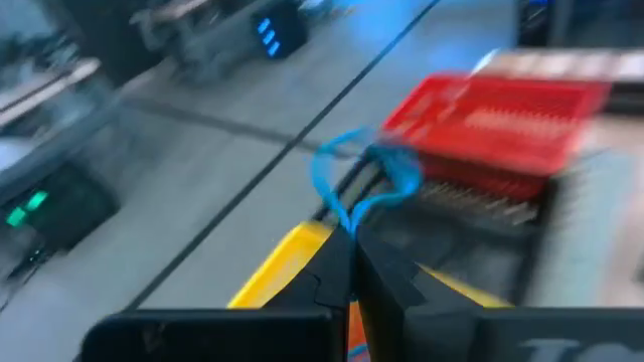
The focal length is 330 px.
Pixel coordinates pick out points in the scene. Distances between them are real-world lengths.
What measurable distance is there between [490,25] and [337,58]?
1.268m

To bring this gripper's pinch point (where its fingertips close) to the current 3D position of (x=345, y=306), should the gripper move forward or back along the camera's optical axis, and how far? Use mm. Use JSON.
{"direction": "back", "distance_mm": 50}

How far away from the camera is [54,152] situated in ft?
7.327

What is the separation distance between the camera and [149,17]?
10.764 feet

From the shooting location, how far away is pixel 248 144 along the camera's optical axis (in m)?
2.448

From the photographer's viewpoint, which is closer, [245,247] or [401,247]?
[401,247]

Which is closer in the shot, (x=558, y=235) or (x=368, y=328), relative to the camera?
(x=368, y=328)

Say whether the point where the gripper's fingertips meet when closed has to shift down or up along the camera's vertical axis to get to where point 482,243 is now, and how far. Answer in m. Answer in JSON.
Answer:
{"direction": "down", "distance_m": 0.028}

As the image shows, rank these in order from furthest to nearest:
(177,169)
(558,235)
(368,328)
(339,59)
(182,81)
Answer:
(182,81) > (339,59) > (177,169) > (558,235) > (368,328)

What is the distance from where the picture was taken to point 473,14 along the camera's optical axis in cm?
273.4

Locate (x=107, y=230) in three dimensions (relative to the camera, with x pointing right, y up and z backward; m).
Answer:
(-1.504, -0.322, -2.240)

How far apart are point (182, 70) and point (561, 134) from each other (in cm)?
394.0

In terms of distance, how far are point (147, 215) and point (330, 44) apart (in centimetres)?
231.7

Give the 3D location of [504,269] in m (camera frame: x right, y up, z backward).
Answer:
(0.134, -0.063, -0.240)

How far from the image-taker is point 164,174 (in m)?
2.533

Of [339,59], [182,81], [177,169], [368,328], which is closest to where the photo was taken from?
[368,328]

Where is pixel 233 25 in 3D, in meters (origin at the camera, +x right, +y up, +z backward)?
(-0.922, 1.623, -3.313)

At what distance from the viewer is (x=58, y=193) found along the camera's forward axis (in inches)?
83.44

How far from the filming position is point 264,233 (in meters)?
1.743

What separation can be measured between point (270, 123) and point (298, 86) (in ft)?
1.675

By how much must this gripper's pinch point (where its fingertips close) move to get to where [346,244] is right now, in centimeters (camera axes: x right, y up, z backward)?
(-0.4, 0.2, 2.0)

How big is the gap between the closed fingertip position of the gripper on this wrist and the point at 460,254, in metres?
0.184

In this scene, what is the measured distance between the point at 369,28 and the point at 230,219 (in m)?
2.423

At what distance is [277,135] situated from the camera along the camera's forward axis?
2.396 meters

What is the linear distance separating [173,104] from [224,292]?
2659mm

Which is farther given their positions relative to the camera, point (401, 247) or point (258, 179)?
point (258, 179)

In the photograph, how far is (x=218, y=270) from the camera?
5.458 feet
